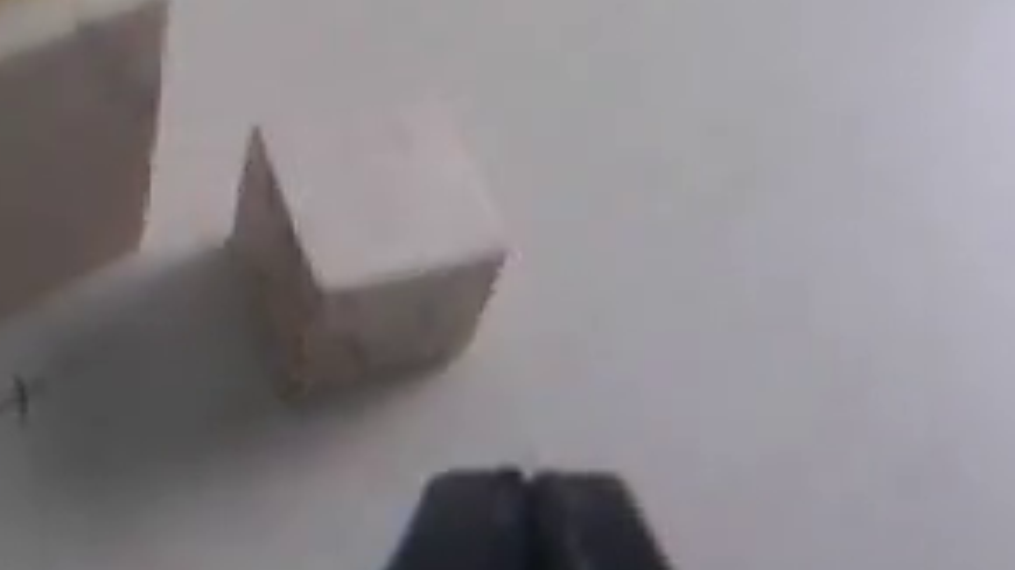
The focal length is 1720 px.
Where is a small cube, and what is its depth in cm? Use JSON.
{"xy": [372, 253], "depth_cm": 32.2}
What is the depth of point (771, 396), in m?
0.374
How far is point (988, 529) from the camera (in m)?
0.369
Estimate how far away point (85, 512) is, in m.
0.322
